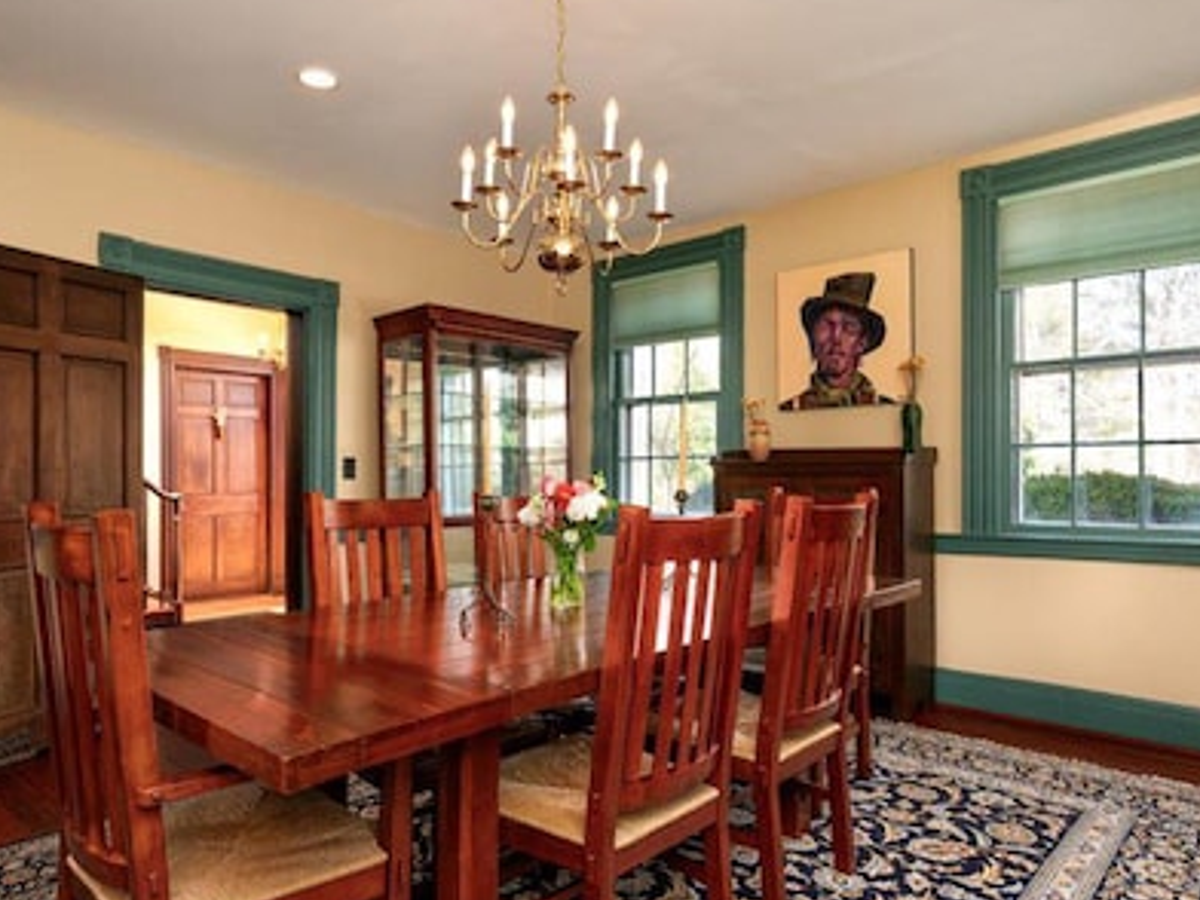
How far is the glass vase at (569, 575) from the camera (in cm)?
244.5
